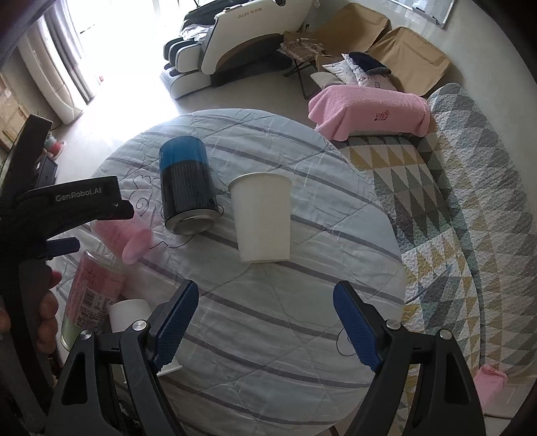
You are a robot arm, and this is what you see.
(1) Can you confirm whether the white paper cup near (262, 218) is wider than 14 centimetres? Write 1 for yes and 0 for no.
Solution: 0
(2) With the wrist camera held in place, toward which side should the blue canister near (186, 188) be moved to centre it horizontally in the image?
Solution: Right.
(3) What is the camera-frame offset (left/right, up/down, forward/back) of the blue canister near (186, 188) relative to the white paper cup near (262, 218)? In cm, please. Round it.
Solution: Left by 8 centimetres / up by 3 centimetres / forward by 0 centimetres.
